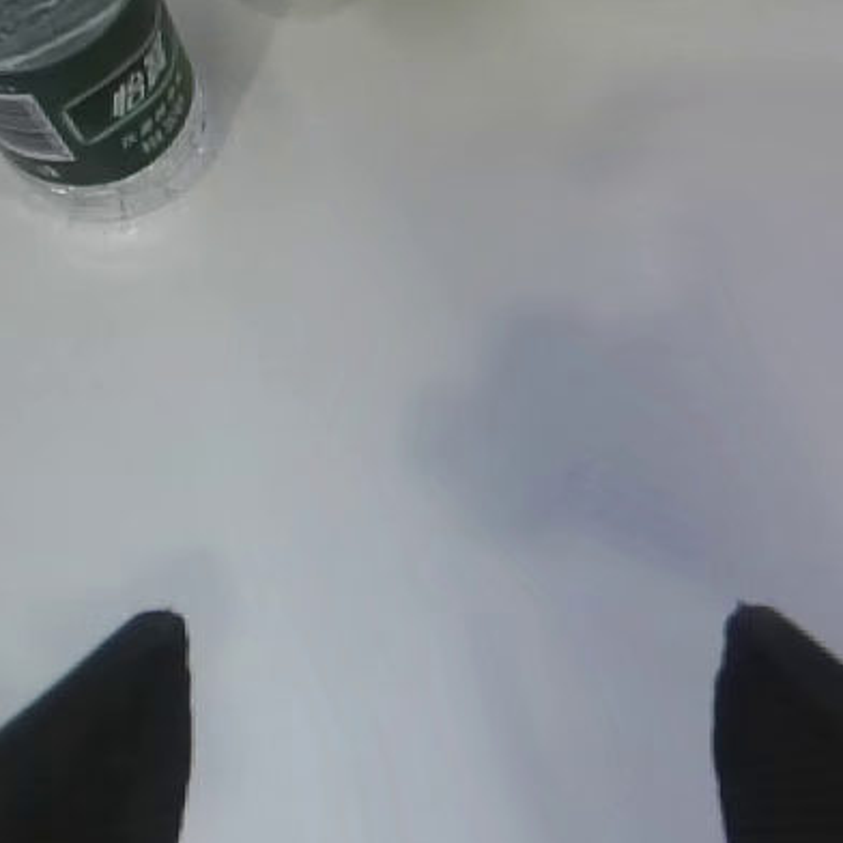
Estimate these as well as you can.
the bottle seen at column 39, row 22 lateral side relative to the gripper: left
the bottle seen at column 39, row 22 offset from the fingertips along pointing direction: 14.4 cm
